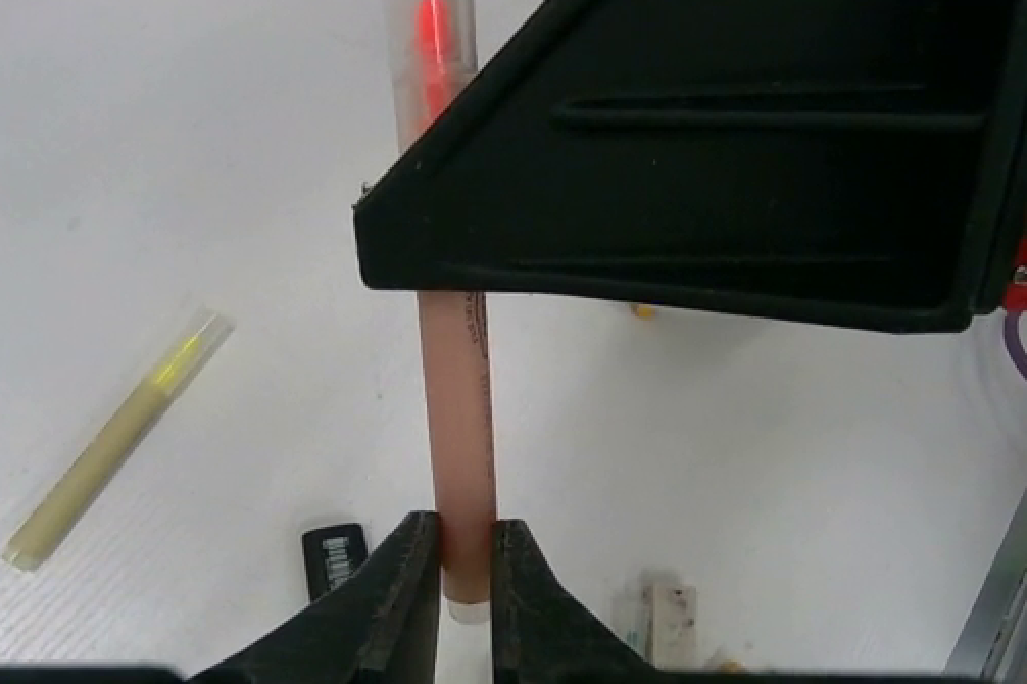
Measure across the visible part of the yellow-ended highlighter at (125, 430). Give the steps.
Real span ≈ 12.1 cm
Edge pixels: (15, 565), (222, 314)
Span in pixels = √((222 − 15)² + (565 − 314)²) = 325 px
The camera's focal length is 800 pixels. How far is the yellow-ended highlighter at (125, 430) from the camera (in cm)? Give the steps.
Depth = focal length × real span ÷ span in pixels = 800 × 12.1 ÷ 325 = 29.8 cm
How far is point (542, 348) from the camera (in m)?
0.362
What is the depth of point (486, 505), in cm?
14.2
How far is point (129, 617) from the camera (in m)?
0.292
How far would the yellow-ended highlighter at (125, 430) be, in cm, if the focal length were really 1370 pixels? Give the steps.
Depth = focal length × real span ÷ span in pixels = 1370 × 12.1 ÷ 325 = 51.0 cm
